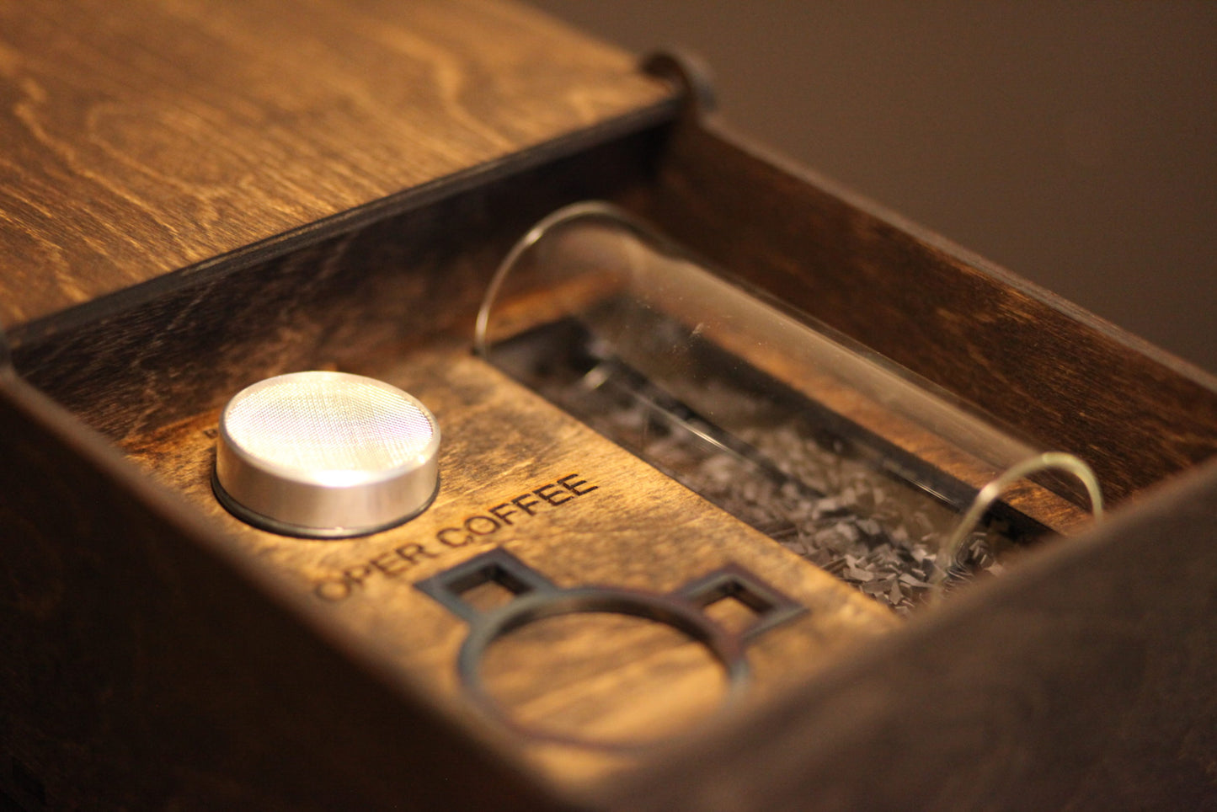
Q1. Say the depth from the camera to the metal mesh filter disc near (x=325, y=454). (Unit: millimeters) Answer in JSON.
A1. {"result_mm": 532}

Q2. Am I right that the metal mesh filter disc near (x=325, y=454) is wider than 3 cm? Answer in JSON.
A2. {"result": true}

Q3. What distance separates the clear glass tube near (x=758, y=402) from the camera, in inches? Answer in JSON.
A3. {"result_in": 23.1}

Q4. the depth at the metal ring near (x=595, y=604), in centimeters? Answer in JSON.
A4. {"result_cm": 51.2}

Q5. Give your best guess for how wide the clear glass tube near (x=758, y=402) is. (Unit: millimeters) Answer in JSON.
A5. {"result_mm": 52}

